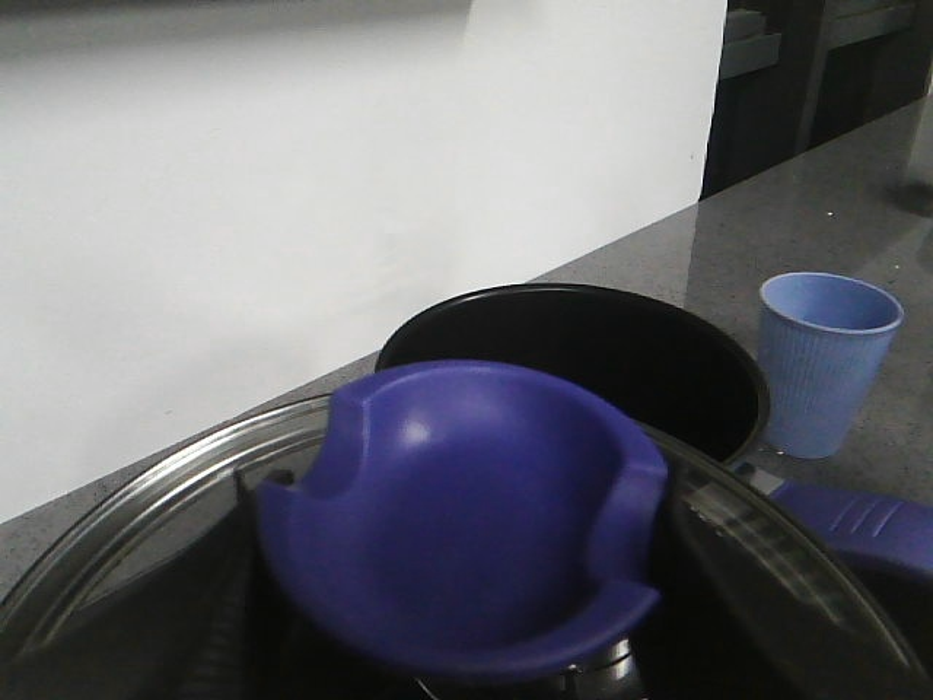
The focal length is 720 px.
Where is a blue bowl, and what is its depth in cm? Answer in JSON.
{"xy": [461, 535], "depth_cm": 10.4}
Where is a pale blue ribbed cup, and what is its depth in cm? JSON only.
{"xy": [818, 368], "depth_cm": 43.2}
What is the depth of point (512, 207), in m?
0.638
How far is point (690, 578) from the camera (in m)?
0.088
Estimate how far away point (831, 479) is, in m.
0.473
